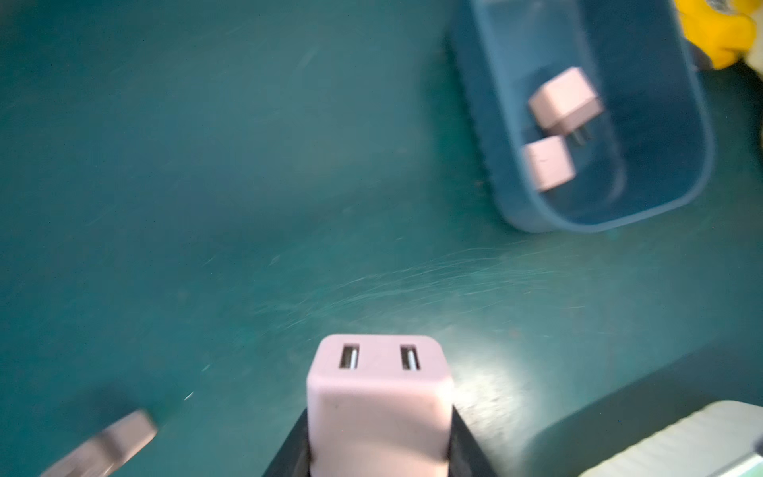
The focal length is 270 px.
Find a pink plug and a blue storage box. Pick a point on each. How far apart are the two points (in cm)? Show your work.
Pink plug: pixel (378, 372), depth ≈ 7.3 cm
Blue storage box: pixel (487, 124), depth ≈ 21.1 cm
Gap in the image plane ≈ 15.3 cm
Depth gap = 21.1 − 7.3 = 13.8 cm
Straight-line distance = √(gap in the image plane² + depth gap²) = √(15.3² + 13.8²) = 20.6 cm
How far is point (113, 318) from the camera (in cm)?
21.5
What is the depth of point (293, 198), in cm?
23.3
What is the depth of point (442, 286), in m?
0.243
